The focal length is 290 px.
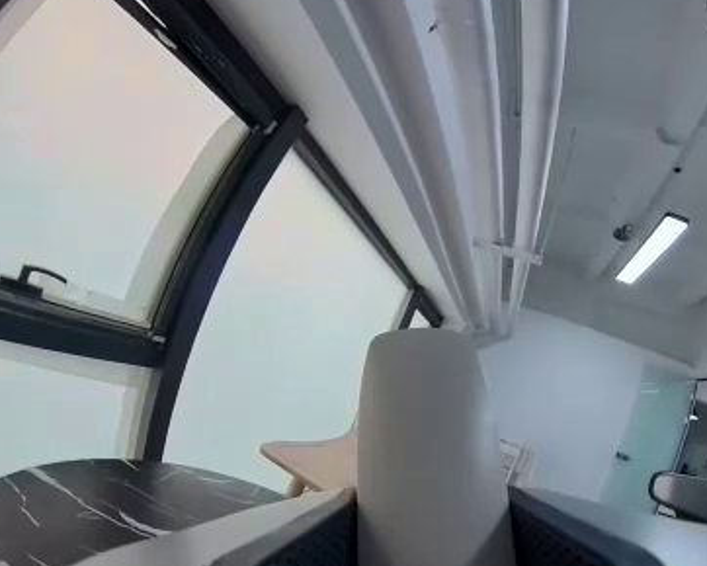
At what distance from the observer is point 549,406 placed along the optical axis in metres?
2.878

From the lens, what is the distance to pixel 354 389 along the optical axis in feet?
6.672

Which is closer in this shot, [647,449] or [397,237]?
[397,237]

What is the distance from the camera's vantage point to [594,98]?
1615mm

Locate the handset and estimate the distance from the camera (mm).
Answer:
(432,531), 67 mm

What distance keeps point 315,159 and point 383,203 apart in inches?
14.88

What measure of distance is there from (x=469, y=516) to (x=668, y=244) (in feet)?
9.989

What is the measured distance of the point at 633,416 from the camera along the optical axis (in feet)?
7.677

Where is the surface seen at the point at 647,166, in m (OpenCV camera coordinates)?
(2.343, -1.154, 1.705)

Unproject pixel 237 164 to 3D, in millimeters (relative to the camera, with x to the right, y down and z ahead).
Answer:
(-377, -380, 961)

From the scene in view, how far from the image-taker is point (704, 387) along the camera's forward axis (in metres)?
1.967

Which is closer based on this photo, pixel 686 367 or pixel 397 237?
pixel 397 237

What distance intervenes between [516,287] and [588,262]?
7.531 feet

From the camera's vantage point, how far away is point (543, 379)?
306.3cm

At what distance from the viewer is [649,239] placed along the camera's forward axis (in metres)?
1.762

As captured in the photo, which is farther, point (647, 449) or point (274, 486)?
point (647, 449)

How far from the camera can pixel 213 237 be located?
0.917 meters

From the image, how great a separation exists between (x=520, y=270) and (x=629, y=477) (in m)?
3.236
